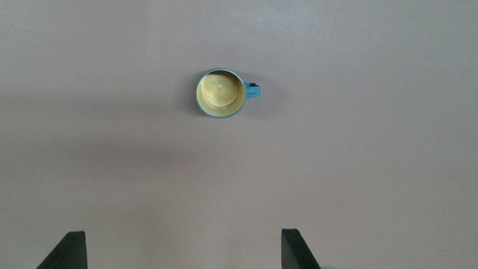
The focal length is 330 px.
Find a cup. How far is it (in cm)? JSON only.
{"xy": [224, 92], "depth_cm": 62.5}
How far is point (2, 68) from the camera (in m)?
0.64
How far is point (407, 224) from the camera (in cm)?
66.1
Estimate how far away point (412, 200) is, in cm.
65.2
